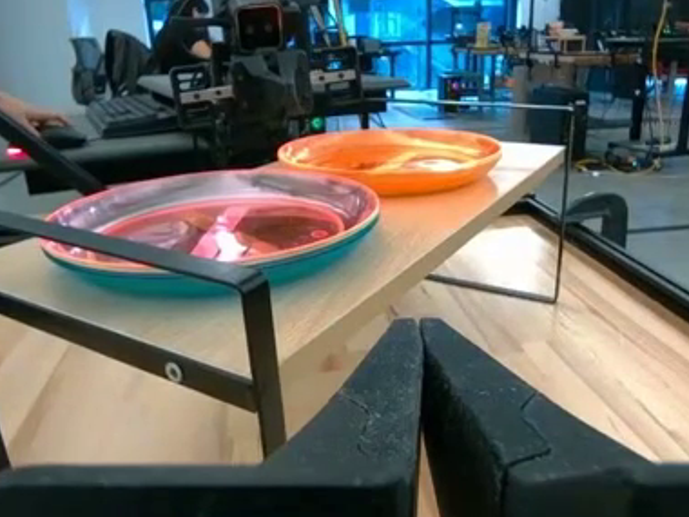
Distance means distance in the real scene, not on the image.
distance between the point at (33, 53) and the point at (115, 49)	166 cm
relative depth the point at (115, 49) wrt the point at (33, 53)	-119 cm
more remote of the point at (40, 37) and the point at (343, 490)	the point at (40, 37)
